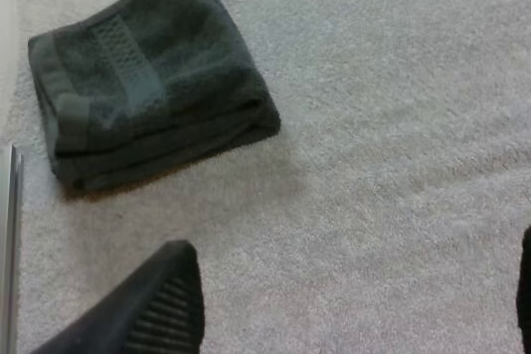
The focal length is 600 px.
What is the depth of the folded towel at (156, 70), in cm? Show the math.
Physical size ≈ 15.1 cm
Edges: (40, 110), (244, 41)
Size in the image = sqrt((244 - 40)^2 + (110 - 41)^2) = 215 px
Distance from the camera = focal length * physical size / size in the image = 600 * 15.1 / 215 = 42.1 cm
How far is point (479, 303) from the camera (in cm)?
35.2
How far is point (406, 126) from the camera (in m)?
0.426
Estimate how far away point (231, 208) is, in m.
0.398
